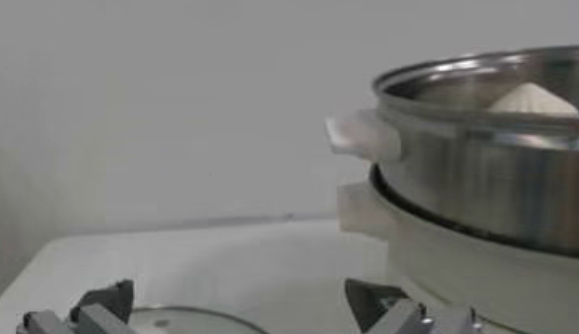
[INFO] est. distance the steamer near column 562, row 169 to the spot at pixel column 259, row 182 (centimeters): 47.4
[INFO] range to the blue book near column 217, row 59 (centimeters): not visible
